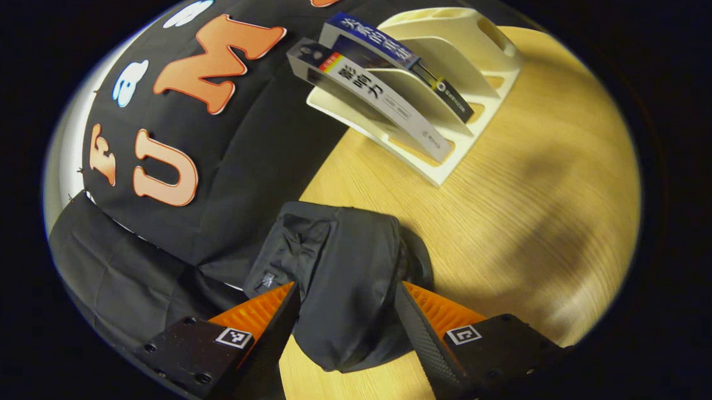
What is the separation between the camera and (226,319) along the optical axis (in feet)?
0.234

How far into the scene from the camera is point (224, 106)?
43.4 centimetres

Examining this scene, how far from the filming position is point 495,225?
0.171m

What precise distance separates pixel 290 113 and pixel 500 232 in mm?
620

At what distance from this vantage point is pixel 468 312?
0.275 ft

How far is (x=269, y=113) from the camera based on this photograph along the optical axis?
51.7 cm

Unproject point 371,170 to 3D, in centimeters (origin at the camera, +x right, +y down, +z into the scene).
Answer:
(3.2, -7.0, 40.9)

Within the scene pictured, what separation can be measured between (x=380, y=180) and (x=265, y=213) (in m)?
0.571

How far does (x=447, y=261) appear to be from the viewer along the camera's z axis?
0.194 metres

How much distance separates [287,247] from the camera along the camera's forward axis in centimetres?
38.2

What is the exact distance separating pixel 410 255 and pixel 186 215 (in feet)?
2.819

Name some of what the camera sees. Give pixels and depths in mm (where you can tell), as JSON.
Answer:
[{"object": "grey-spined book", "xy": [373, 100], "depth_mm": 190}, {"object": "cream bookshelf", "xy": [441, 71], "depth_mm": 219}, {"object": "black schoolbag", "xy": [341, 283]}, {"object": "wooden desk", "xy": [534, 190]}, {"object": "dark blue book", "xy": [392, 52]}]

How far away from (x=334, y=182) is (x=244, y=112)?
14.74 inches

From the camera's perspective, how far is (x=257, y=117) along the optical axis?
507 millimetres

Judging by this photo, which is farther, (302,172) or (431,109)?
(302,172)

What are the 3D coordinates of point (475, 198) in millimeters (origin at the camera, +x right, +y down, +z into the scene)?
(140, -3, 204)

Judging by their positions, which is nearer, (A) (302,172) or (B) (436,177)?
(B) (436,177)

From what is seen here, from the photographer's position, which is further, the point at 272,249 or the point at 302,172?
the point at 302,172
